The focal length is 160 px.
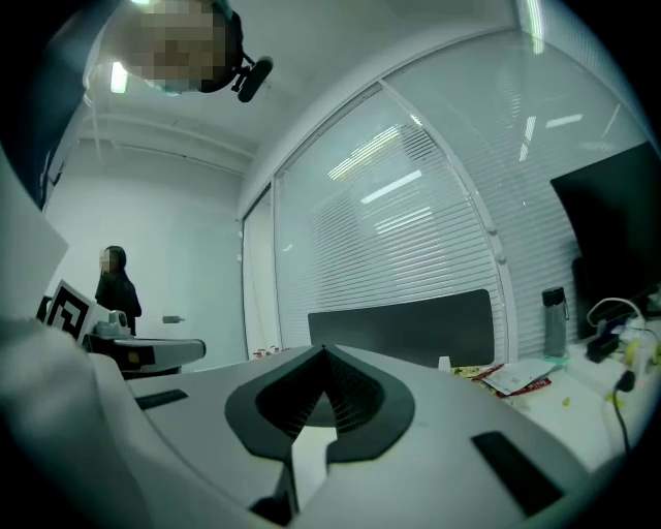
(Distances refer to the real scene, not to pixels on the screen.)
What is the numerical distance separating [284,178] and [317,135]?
0.507 m

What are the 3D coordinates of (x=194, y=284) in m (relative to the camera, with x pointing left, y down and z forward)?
(1.575, 0.240, 1.481)

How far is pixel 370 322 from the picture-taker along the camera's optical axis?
60.1cm

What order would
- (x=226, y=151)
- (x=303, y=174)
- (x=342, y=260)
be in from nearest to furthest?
(x=342, y=260) → (x=303, y=174) → (x=226, y=151)

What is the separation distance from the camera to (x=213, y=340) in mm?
1440

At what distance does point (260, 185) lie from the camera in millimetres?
1705

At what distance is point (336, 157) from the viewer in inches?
36.70

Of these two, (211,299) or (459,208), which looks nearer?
(459,208)

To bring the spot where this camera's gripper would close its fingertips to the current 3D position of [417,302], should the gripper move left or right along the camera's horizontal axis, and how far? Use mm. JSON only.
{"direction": "right", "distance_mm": 309}

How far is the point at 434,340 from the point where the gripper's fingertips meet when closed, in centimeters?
51.9

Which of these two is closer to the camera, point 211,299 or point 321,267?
point 321,267

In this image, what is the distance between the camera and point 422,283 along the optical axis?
520 mm

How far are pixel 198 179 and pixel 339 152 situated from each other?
88.79 inches

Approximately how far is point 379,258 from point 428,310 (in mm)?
286

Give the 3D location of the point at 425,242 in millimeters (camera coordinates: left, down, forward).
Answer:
(-358, -82, 533)

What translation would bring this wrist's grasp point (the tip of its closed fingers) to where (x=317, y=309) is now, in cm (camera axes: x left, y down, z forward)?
(6.2, 20.2, 74.9)

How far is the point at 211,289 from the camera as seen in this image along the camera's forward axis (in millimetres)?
1601

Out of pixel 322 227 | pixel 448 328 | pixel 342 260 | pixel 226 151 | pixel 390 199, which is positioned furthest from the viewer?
pixel 226 151

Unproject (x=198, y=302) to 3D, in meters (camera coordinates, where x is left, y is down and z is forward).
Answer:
(1.507, 0.440, 1.464)

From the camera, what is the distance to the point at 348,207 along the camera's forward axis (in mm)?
806

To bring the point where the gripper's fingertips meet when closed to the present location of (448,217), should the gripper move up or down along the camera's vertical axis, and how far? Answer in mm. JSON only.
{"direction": "up", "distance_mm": 223}

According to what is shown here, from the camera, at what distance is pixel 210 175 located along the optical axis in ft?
6.238

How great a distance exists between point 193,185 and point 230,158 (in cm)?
77.1

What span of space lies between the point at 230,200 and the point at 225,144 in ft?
3.066

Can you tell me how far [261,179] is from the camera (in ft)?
5.637

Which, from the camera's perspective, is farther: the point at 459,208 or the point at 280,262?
the point at 280,262

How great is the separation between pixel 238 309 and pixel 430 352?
2007mm
